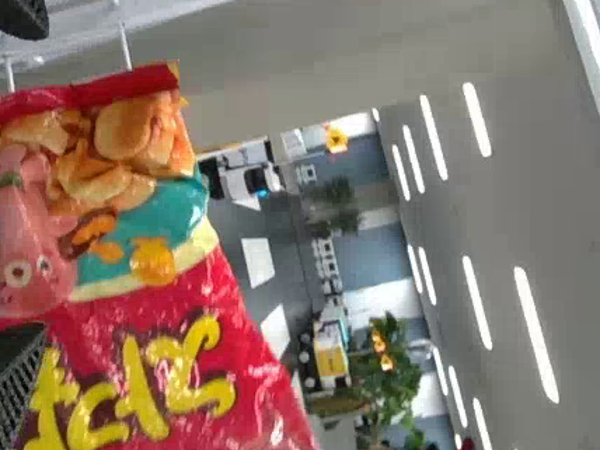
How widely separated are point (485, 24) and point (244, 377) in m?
1.391

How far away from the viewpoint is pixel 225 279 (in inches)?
9.76

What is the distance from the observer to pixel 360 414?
26.903ft

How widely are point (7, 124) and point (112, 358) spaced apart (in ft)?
0.349

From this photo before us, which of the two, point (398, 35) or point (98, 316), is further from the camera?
point (398, 35)

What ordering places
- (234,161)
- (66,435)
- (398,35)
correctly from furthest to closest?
(234,161) → (398,35) → (66,435)

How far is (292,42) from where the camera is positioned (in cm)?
133.8

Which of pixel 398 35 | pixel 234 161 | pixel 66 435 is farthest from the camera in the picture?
pixel 234 161

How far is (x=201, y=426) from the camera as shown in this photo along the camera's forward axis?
234 mm

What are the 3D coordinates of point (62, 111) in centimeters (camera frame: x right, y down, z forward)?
(-10.1, -4.8, 22.6)

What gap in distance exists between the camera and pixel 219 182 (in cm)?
438.0

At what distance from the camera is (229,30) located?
1355mm

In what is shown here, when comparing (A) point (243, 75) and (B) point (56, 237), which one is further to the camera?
(A) point (243, 75)

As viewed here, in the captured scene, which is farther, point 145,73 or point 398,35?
point 398,35

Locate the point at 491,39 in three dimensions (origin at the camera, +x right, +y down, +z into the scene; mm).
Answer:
(542, -526, 1550)

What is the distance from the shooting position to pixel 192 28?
136.4 cm

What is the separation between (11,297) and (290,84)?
1341mm

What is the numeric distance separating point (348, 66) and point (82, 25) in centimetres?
121.2

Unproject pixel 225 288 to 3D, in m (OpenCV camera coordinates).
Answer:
(-0.034, 0.028, 0.247)

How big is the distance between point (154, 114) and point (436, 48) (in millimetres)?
1403

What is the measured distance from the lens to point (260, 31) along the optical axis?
1346 mm

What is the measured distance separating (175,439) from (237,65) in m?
1.229

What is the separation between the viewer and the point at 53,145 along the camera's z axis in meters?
0.223
